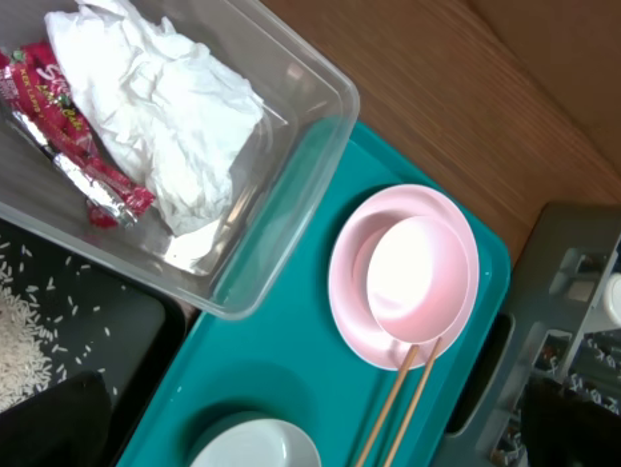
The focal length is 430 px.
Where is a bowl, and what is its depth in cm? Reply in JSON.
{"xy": [252, 447], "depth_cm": 38.6}
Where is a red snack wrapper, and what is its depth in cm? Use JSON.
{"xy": [20, 72], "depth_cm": 27.1}
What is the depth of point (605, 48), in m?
0.448
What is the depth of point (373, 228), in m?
0.428
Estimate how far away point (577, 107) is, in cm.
53.9
